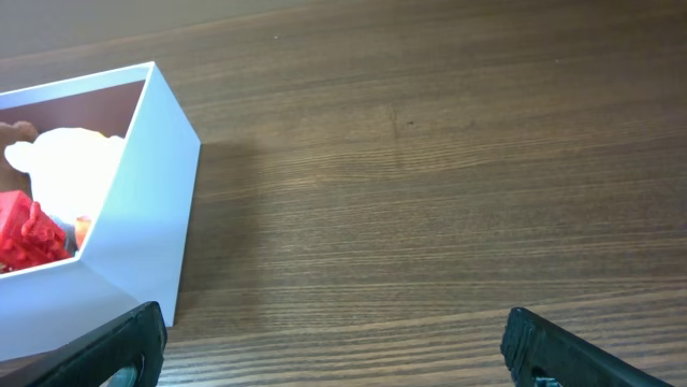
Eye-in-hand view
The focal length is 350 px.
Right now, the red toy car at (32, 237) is 203 millimeters from the gripper tips.
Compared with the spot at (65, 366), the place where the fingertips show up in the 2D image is higher.
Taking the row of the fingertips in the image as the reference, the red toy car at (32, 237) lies above it.
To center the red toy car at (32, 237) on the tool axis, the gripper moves 176 millimeters left and 34 millimeters down.
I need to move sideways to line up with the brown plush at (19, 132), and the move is 264 millimeters left.
